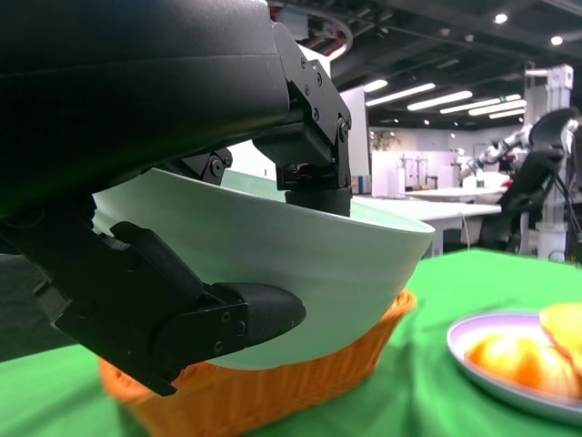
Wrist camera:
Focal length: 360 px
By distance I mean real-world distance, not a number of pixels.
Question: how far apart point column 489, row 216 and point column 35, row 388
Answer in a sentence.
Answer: The direct distance between point column 489, row 216 and point column 35, row 388 works out to 2.08 metres.

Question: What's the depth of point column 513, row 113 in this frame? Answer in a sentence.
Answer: The camera sees point column 513, row 113 at a depth of 5.70 metres.

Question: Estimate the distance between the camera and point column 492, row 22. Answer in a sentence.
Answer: In this image, the depth of point column 492, row 22 is roughly 5.16 metres.

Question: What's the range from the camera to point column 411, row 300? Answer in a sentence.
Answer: Point column 411, row 300 has a depth from the camera of 0.37 metres.

